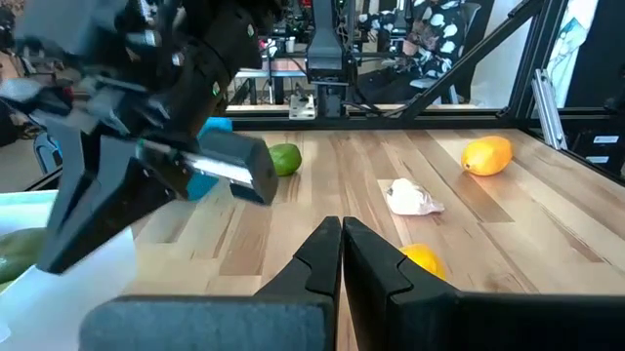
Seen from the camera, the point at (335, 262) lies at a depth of 71 mm.
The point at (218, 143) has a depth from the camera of 160 mm.
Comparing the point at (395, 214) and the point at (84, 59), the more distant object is the point at (395, 214).
